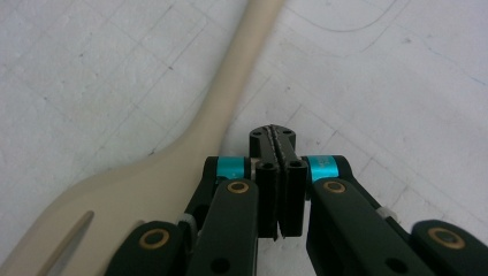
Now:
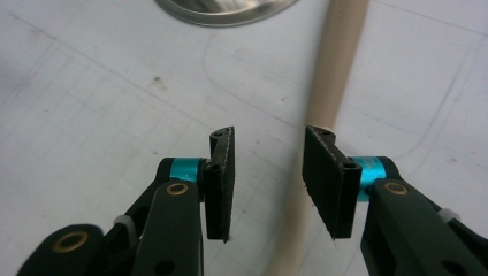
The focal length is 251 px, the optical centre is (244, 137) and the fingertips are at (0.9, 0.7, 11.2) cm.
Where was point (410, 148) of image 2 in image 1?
[368, 23]
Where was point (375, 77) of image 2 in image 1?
out of view
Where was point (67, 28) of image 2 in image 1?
out of view
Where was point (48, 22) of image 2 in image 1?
out of view
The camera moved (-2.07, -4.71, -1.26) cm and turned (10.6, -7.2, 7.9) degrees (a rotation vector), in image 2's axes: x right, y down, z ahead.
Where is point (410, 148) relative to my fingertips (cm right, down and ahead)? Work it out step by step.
Match in image 1: (368, 23)
Lens distortion: small
Without the rotation = (368, 23) rotated by (-10.6, 7.2, -7.9) degrees = (385, 52)
Disparity in y = 52 - 148 = -96 px
Pixels from centre = 52 - 137 = -85 px
Depth = (focal length * move down - pixels from centre * move ahead) / disparity = (251 * (-4.71) - (-85) * (-1.26)) / (-96) = (-1182.21 - 107.1) / (-96) = -1289.31 / (-96) = 13.4 cm
Right of the camera = (x - centre x) * depth / focal length = (410 - 244) * 13.4 / 251 = 8.9 cm
Down from the camera = (y - centre y) * depth / focal length = (148 - 137) * 13.4 / 251 = 0.6 cm
Offset = (right, down, depth) - fingertips = (8.9, 0.6, 13.4) - (0.9, 0.7, 11.2) = (8.0, -0.1, 2.2) cm
Would the fingertips close on that exact spot? no
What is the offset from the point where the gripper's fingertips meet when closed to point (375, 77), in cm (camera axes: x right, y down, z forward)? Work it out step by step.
Match in image 1: out of view, so can't triangulate
Depth: about 14.6 cm
Right of the camera = (x - centre x) * depth / focal length = (375 - 244) * 14.6 / 251 = 7.6 cm
Down from the camera = (y - centre y) * depth / focal length = (77 - 137) * 14.6 / 251 = -3.5 cm
Offset = (right, down, depth) - fingertips = (7.6, -3.5, 14.6) - (0.9, 0.7, 11.2) = (6.7, -4.2, 3.4) cm
Would the fingertips close on that exact spot? no
